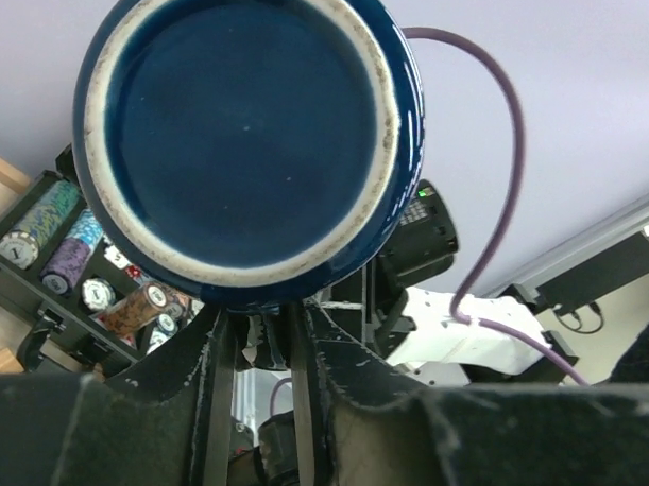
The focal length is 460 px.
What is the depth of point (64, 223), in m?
0.579
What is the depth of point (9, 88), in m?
0.630
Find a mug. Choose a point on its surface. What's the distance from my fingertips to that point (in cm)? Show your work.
Where the fingertips would meet: pixel (262, 296), depth: about 14.9 cm
Mug: pixel (250, 99), depth: about 10.6 cm
Forward = object depth - fingertip depth = 10.6 - 14.9 = -4.3 cm
Right of the fingertips: about -0.3 cm
Down from the fingertips: about -5.1 cm
Total distance = sqrt(forward^2 + right^2 + down^2) = sqrt((-4.3)^2 + (-0.3)^2 + (-5.1)^2) = 6.7 cm
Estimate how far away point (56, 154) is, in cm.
67.8
